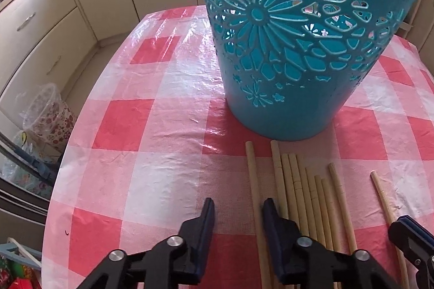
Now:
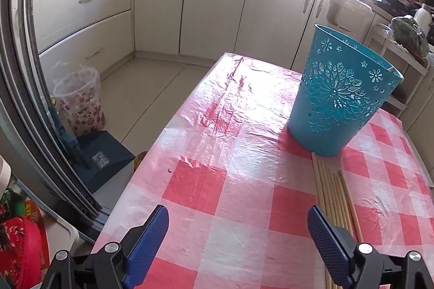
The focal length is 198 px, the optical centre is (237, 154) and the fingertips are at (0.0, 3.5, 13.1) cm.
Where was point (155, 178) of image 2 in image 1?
[58, 245]
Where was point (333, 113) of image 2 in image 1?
[279, 65]
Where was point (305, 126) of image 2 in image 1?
[242, 100]
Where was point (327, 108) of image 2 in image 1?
[261, 56]
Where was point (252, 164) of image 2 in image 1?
[157, 197]
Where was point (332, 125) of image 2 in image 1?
[290, 91]
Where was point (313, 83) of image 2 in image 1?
[213, 11]
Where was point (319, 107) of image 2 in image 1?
[244, 59]
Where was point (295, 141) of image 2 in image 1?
[241, 127]
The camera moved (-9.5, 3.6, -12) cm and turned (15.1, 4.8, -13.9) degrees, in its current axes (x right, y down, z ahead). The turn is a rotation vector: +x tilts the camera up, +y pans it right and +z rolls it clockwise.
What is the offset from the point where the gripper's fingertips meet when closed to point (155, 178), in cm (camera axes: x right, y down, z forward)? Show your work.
Match in image 1: (58, 245)
Lens distortion: too large to triangulate
Depth ≈ 19.0 cm
Right of the camera ≈ -8.3 cm
Down from the camera ≈ 2.5 cm
Offset = (right, down, depth) - fingertips = (-8.3, 2.5, 19.0) - (0.0, 3.5, 13.1) = (-8.3, -1.0, 5.9) cm
Would closing now pinch that exact spot? no
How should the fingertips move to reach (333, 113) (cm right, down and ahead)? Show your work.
Match in image 1: (279, 65)
Lens distortion: too large to triangulate
Depth ≈ 21.6 cm
Right of the camera ≈ 11.7 cm
Down from the camera ≈ -5.0 cm
Offset = (right, down, depth) - fingertips = (11.7, -5.0, 21.6) - (0.0, 3.5, 13.1) = (11.7, -8.5, 8.5) cm
Would closing now pinch that exact spot? no
